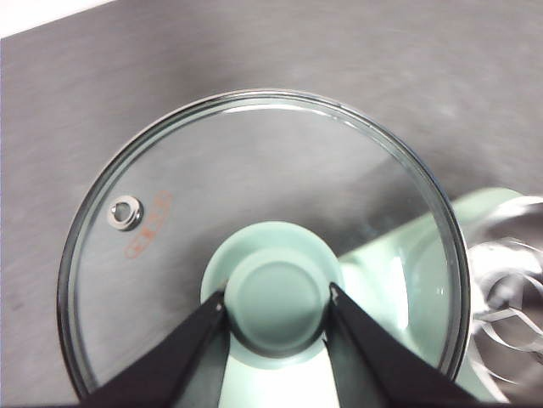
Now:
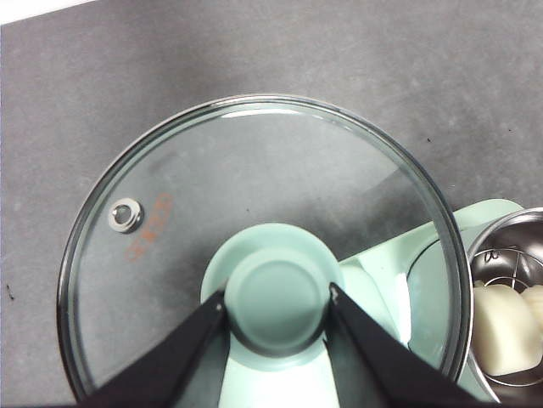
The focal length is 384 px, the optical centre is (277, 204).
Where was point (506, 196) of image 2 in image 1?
[505, 185]
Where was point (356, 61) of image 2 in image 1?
[347, 56]
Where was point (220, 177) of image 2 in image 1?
[214, 179]
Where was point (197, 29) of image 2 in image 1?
[186, 34]
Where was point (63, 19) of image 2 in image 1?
[55, 32]
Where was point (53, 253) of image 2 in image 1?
[54, 262]
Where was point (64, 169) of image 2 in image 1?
[61, 180]
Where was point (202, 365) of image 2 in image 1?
on the gripper
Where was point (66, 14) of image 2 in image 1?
[58, 28]
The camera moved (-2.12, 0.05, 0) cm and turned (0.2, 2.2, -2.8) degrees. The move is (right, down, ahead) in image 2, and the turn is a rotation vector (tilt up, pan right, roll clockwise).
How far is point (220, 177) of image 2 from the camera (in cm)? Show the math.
Same point in image 1: (214, 179)
Lens distortion: small
Without the rotation = (214, 179) rotated by (-0.2, -2.2, 2.8) degrees = (200, 177)
Shift in x = 200 - 220 = -20 px
Pixels from centre = 200 - 277 = -77 px
Depth = (focal length · move right - pixels from centre · move ahead) / shift = (384 · (-2.12) - (-77) · 0) / (-20) = (-814.08 - 0) / (-20) = -814.08 / (-20) = 40.7 cm
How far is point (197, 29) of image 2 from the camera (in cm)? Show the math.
Same point in image 1: (186, 34)
Lens distortion: small
Without the rotation = (186, 34) rotated by (-0.2, -2.2, 2.8) degrees = (179, 29)
Shift in x = 179 - 197 = -18 px
Pixels from centre = 179 - 277 = -98 px
Depth = (focal length · move right - pixels from centre · move ahead) / shift = (384 · (-2.12) - (-98) · 0) / (-18) = (-814.08 - 0) / (-18) = -814.08 / (-18) = 45.2 cm
